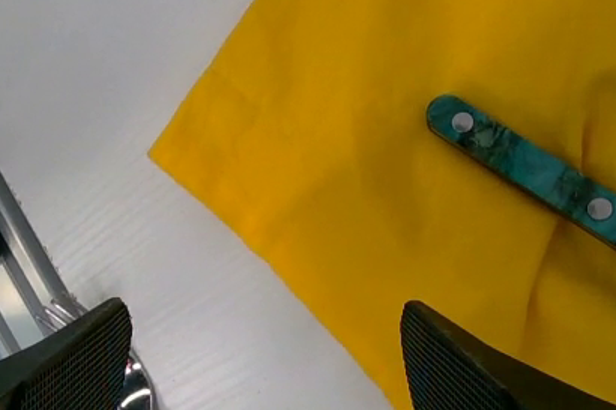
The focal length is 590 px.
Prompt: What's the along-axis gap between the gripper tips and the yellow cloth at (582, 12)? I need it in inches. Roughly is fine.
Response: 3 in.

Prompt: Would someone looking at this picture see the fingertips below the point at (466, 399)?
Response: No.

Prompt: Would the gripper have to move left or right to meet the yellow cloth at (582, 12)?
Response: Right.

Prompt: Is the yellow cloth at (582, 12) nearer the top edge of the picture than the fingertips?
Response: Yes.

